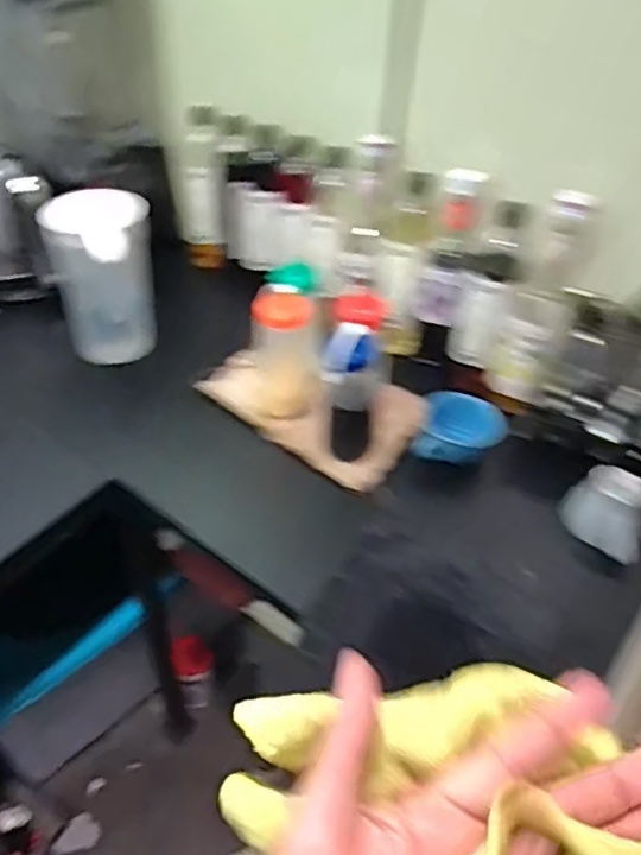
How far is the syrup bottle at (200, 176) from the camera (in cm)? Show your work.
Endpoints: (200, 104), (204, 269)
Real span: about 28.9 cm
Apparent span = sqrt((204 - 200)^2 + (269 - 104)^2) = 165 px
Focal length: about 690 px
Distance from the camera = focal length * real span / apparent span = 690 * 28.9 / 165 = 120.9 cm
